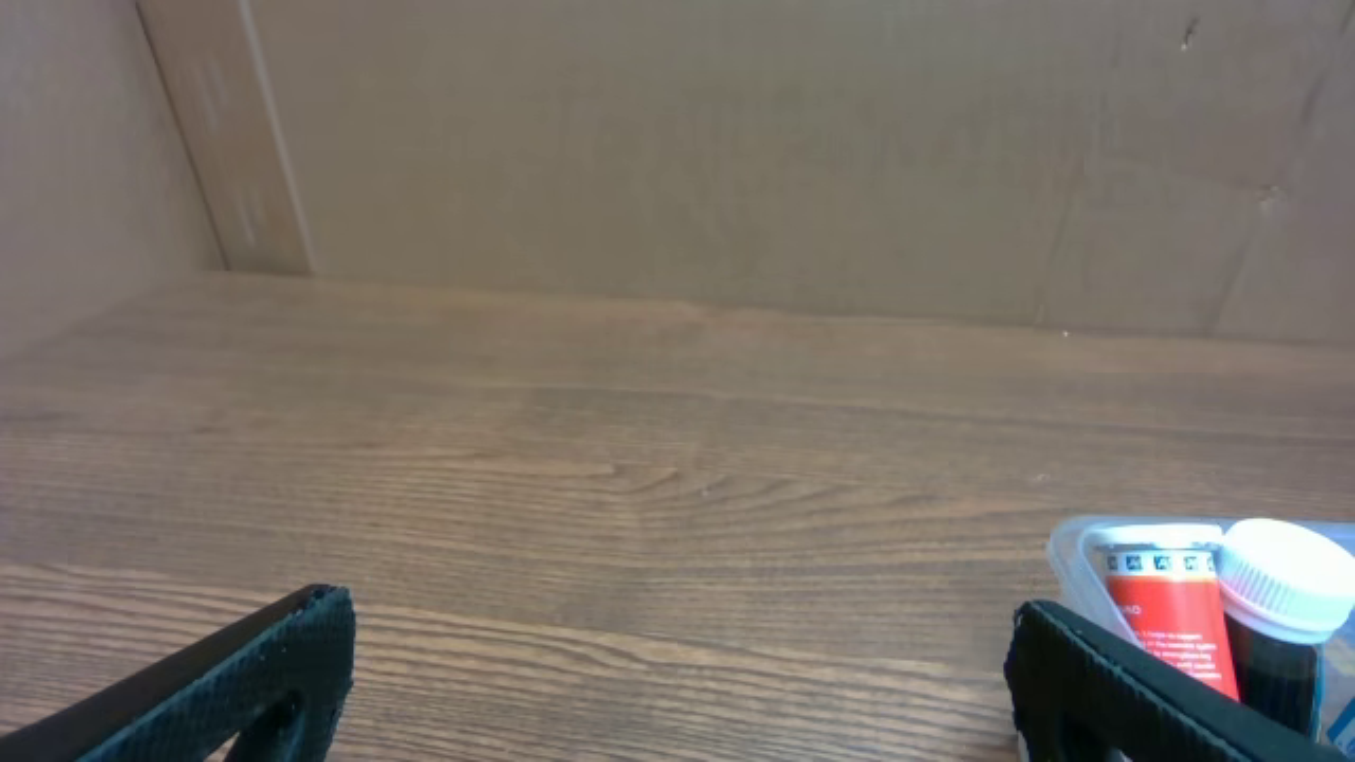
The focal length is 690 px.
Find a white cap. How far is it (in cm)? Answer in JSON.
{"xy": [1281, 581], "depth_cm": 18.8}
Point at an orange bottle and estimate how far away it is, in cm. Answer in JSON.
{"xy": [1159, 597], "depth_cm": 19.5}
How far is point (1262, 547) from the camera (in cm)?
19.4
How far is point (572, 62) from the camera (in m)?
0.531
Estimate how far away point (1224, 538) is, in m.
0.198
